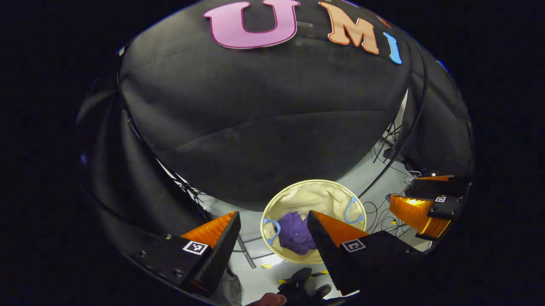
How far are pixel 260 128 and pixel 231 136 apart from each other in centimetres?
10.3

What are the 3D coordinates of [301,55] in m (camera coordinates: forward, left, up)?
(0.294, -0.089, 0.336)

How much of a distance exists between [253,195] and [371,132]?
2.488ft

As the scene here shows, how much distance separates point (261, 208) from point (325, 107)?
2.463 feet

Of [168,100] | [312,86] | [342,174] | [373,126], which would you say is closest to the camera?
[168,100]

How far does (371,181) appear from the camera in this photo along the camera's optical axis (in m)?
0.836

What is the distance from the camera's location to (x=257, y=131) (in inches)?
18.09

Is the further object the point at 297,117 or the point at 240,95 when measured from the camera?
the point at 297,117

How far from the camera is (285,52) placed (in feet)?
0.923

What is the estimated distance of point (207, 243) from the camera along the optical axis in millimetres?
77

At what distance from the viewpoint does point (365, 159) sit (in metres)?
0.967

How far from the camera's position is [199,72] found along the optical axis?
0.272 meters

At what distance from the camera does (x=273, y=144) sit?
1.691 ft

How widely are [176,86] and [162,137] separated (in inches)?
8.36

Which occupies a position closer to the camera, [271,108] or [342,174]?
[271,108]

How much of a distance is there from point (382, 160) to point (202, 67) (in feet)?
4.551

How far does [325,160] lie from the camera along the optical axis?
2.208ft

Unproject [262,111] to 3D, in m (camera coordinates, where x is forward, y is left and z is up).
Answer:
(0.412, 0.028, 0.158)

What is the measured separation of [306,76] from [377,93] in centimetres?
37.7

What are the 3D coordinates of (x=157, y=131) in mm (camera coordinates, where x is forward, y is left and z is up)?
(341, 396, 92)

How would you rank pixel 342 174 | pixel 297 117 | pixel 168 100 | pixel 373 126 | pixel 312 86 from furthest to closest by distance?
pixel 342 174 > pixel 373 126 > pixel 297 117 > pixel 312 86 > pixel 168 100

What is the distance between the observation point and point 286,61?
0.999 feet
